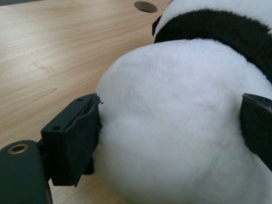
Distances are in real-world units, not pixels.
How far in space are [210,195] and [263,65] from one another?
0.278 ft

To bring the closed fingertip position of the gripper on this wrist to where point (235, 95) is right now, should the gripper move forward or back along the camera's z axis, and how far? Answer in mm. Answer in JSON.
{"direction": "back", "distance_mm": 22}

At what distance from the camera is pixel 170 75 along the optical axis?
10.1cm

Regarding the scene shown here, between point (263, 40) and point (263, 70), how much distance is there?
0.02 m

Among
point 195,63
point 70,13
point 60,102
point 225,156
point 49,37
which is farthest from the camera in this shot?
point 70,13

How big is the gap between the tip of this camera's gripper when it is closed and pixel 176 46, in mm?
37

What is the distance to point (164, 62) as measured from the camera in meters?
0.11

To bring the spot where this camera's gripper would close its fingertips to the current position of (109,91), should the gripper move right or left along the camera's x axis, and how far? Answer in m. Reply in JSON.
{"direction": "left", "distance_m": 0.033}

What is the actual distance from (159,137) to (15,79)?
0.19 meters

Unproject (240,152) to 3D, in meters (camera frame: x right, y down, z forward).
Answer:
(0.049, 0.024, 0.082)

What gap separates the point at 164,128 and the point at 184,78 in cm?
3.2

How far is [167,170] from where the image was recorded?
0.266 feet

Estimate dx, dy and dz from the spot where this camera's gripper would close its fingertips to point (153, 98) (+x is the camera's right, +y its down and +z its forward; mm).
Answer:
(-10, -3, -21)

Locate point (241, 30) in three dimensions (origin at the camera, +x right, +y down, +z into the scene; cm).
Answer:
(6.7, -4.6, 11.2)

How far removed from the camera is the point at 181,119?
88mm

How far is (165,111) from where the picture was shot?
3.37 inches

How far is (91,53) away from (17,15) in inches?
5.15

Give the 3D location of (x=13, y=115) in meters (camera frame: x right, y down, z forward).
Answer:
(-0.113, 0.012, 0.180)

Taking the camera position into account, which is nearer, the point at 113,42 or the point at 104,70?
the point at 104,70

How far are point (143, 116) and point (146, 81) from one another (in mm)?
22

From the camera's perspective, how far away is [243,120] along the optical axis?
0.274 feet

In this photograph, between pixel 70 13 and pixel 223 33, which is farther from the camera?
pixel 70 13

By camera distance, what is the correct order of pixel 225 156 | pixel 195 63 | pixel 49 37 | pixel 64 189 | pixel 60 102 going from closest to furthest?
pixel 225 156, pixel 195 63, pixel 64 189, pixel 60 102, pixel 49 37

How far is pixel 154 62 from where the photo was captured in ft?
0.35

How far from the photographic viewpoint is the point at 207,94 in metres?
0.09

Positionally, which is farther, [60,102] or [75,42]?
[75,42]

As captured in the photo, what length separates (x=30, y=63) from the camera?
22.5cm
